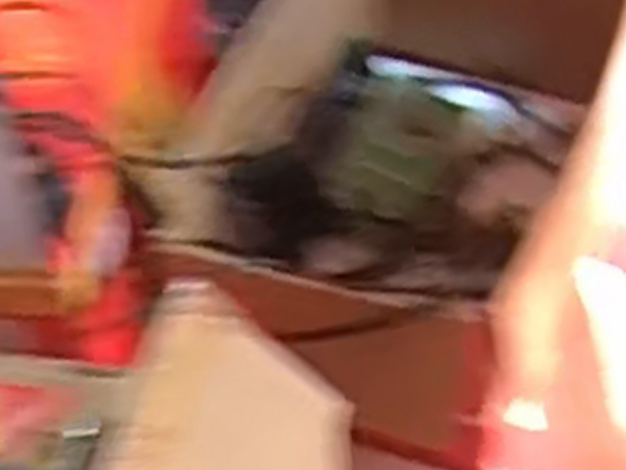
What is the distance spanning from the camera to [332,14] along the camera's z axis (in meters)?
1.098

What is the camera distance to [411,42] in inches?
49.94

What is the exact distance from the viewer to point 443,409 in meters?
0.950

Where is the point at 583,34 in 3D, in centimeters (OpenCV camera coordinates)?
(21.1, -15.7, 112.6)

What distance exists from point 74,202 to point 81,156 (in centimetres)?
2.8

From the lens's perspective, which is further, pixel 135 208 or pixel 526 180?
pixel 526 180

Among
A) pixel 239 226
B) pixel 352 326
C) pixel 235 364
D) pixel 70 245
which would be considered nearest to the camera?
pixel 235 364

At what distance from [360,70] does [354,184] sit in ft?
0.321

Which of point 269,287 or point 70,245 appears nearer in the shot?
point 70,245

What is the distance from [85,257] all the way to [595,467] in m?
0.415

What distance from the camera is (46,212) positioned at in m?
0.802

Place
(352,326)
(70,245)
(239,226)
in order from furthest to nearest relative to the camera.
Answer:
1. (239,226)
2. (352,326)
3. (70,245)

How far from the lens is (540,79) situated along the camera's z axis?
3.883 ft

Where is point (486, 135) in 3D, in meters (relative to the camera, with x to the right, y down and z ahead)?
(0.138, -0.079, 1.150)

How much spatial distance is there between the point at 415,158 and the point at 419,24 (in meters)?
0.161

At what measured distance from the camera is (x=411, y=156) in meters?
1.154

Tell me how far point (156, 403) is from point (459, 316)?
0.300 meters

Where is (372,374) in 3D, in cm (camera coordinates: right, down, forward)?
(3.8, 9.0, 94.5)

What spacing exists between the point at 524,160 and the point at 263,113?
0.276 m

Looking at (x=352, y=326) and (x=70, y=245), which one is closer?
(x=70, y=245)

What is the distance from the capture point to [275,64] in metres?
1.020

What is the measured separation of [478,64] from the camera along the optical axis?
4.033 feet

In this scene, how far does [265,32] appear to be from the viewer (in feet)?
3.415
